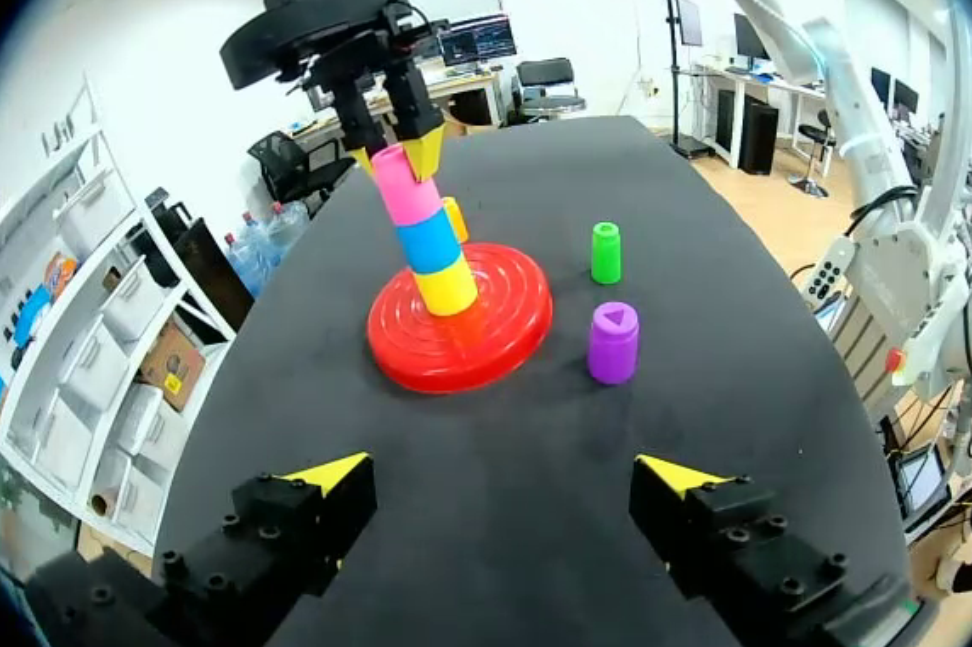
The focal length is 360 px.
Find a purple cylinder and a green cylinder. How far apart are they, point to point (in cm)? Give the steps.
Purple cylinder: at (614, 330), depth ≈ 21.8 cm
Green cylinder: at (607, 258), depth ≈ 30.2 cm
Offset in the image plane ≈ 6.7 cm
Depth offset = 30.2 - 21.8 = 8.4 cm
Distance = √(offset in the image plane² + depth offset²) = √(6.7² + 8.4²) = 10.7 cm
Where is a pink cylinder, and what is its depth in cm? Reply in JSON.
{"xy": [410, 199], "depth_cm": 23.1}
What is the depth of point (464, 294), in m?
0.295
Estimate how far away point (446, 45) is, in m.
2.310
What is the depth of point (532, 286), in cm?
30.6
